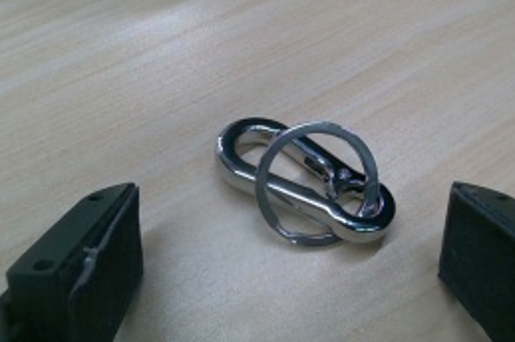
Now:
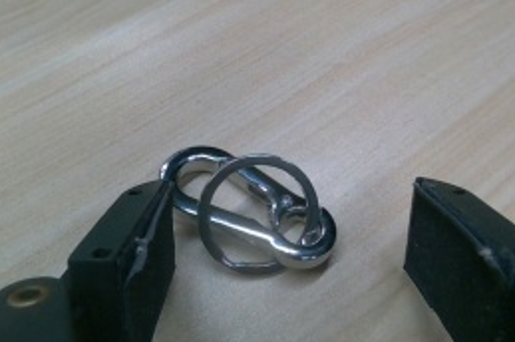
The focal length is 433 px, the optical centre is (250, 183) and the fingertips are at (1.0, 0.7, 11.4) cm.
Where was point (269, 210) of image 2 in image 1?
[326, 183]
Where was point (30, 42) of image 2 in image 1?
[97, 17]
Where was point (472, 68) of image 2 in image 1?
out of view
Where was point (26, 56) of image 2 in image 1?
[92, 29]
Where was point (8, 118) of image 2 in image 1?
[72, 84]
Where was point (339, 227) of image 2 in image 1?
[396, 205]
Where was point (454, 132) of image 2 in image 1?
out of view
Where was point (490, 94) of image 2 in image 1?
out of view
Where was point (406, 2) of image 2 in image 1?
out of view
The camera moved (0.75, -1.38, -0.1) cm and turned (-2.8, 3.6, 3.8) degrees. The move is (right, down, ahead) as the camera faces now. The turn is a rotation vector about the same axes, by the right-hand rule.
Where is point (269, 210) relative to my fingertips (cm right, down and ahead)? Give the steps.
Same point in image 1: (326, 183)
Lens distortion: small
Corrected for the turn = (326, 183) rotated by (2.8, -3.6, -3.8) degrees = (297, 158)
Parallax in y = 158 - 210 = -52 px
Pixels from centre = 158 - 183 = -25 px
Depth = (focal length × move down - pixels from centre × move ahead) / parallax = (433 × (-1.38) - (-25) × (-0.1)) / (-52) = (-597.54 - 2.5) / (-52) = -600.04 / (-52) = 11.5 cm
Right of the camera = (x - centre x) × depth / focal length = (269 - 250) × 11.5 / 433 = 0.5 cm
Down from the camera = (y - centre y) × depth / focal length = (210 - 183) × 11.5 / 433 = 0.7 cm
Offset = (right, down, depth) - fingertips = (0.5, 0.7, 11.5) - (1.0, 0.7, 11.4) = (-0.5, 0.0, 0.1) cm
Between the fingers? yes
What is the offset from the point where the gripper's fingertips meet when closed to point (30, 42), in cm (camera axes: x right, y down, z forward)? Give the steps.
Same point in image 1: (97, 17)
Lens distortion: small
Corrected for the turn = (97, 17) rotated by (2.8, -3.6, -3.8) degrees = (50, 0)
Parallax in y = 0 - 42 = -42 px
Pixels from centre = 0 - 183 = -183 px
Depth = (focal length × move down - pixels from centre × move ahead) / parallax = (433 × (-1.38) - (-183) × (-0.1)) / (-42) = (-597.54 - 18.3) / (-42) = -615.84 / (-42) = 14.7 cm
Right of the camera = (x - centre x) × depth / focal length = (30 - 250) × 14.7 / 433 = -7.5 cm
Down from the camera = (y - centre y) × depth / focal length = (42 - 183) × 14.7 / 433 = -4.8 cm
Offset = (right, down, depth) - fingertips = (-7.5, -4.8, 14.7) - (1.0, 0.7, 11.4) = (-8.5, -5.5, 3.3) cm
Between the fingers? no
